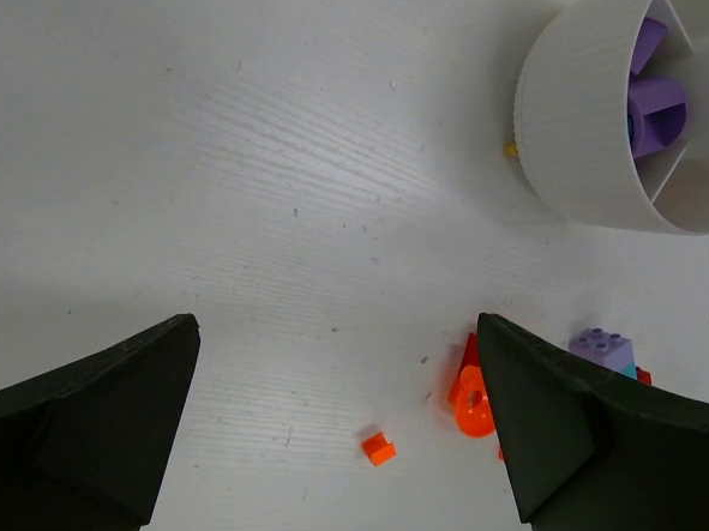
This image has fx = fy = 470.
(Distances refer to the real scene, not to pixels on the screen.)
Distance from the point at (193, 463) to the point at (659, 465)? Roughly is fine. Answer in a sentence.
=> I get 0.25 m.
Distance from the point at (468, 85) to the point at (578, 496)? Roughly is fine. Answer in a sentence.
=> I get 0.26 m.
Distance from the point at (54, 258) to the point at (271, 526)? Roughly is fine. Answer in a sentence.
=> I get 0.20 m.
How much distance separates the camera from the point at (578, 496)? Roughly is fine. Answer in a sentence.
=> The point at (578, 496) sits about 0.08 m away.
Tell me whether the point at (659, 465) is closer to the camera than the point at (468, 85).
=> yes
